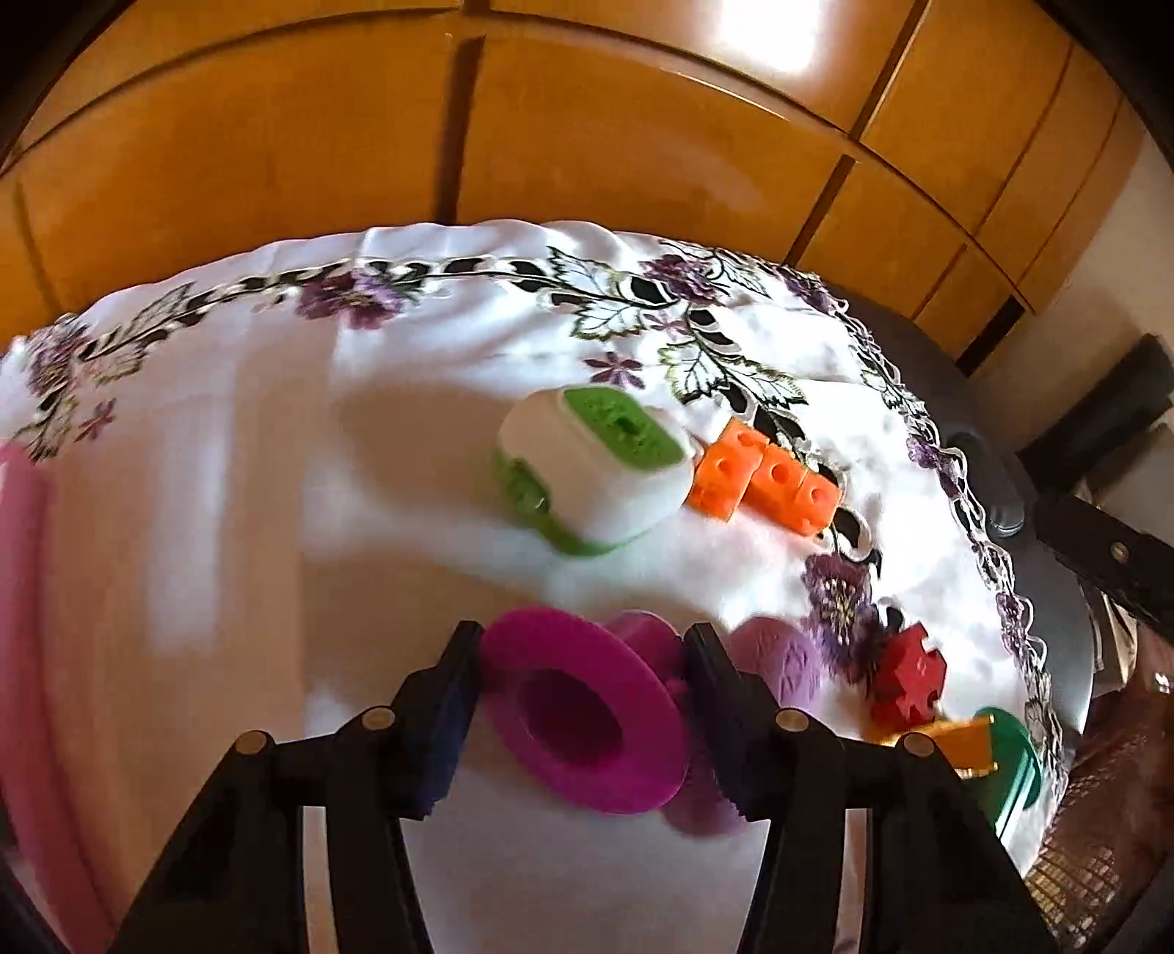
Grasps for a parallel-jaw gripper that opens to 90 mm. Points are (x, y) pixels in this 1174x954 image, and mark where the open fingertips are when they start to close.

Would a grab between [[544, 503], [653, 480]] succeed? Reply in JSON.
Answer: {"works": false, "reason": "too_narrow"}

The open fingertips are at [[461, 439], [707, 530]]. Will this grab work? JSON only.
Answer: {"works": true}

